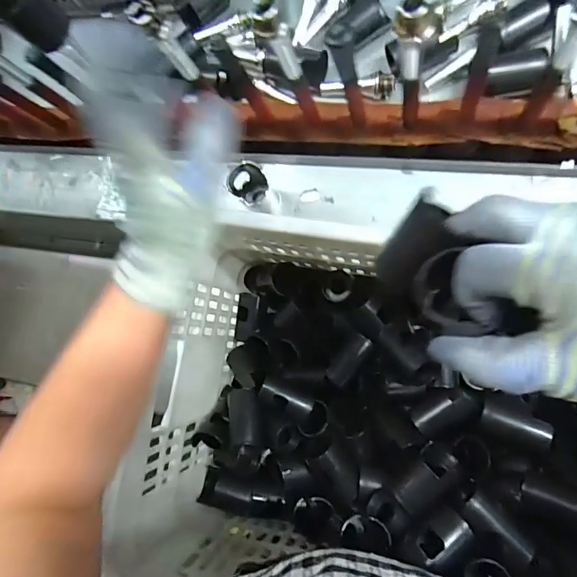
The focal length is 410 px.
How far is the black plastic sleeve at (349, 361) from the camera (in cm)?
51.1
